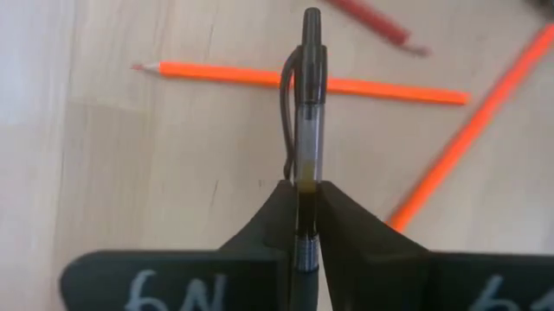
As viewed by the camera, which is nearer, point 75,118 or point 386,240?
point 386,240

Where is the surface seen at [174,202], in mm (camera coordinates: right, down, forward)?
(-56, 26, 154)

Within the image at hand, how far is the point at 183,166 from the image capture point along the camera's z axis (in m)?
0.151

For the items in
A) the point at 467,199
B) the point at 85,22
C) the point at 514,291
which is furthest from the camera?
the point at 467,199

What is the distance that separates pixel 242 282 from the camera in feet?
0.117

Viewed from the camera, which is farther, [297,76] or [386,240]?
[297,76]

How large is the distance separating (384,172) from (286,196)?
8.6 cm

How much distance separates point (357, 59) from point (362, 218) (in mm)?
99

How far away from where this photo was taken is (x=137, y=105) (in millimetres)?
145

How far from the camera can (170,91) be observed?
14.5cm

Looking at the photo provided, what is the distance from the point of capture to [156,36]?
0.462ft

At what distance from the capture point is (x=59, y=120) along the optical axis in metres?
0.145

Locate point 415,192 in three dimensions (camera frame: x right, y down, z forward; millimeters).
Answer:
(78, 21, 159)

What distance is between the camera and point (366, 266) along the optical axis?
0.192 ft

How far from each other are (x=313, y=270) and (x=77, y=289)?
0.237 ft

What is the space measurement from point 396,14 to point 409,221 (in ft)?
0.371

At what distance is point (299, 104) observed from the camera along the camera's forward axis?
9.3 cm

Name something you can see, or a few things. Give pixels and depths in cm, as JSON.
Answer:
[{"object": "orange pencils", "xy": [346, 86], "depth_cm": 14.7}, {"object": "black pen", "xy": [305, 103], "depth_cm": 9.1}]
